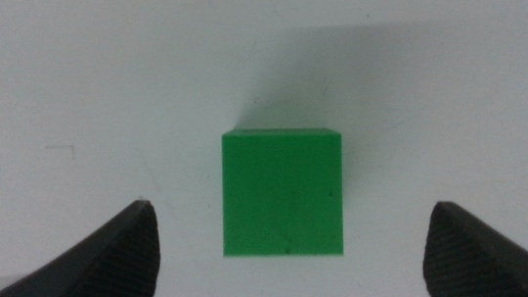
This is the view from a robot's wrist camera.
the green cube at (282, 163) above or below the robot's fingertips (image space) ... above
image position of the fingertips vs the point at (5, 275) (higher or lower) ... higher
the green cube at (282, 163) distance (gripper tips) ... 6.6 cm
